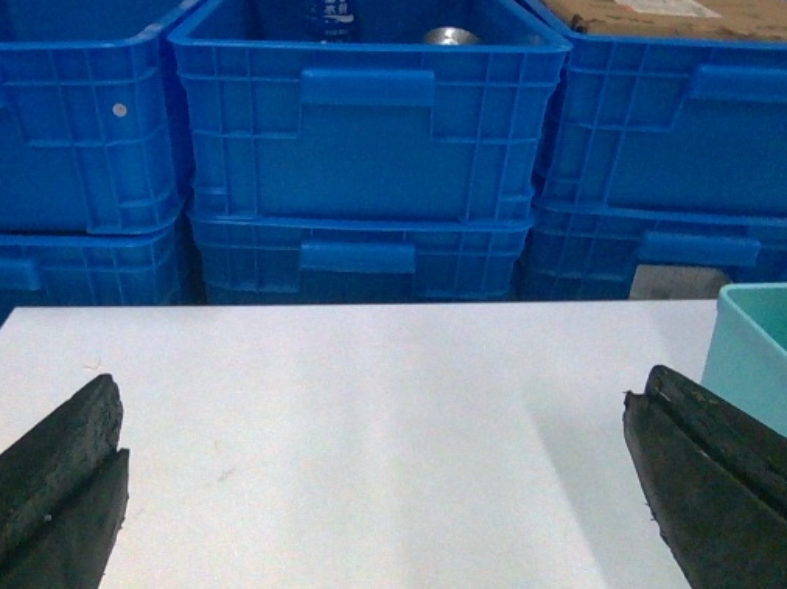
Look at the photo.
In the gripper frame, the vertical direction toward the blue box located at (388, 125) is down.
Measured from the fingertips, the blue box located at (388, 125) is 43.1cm away.
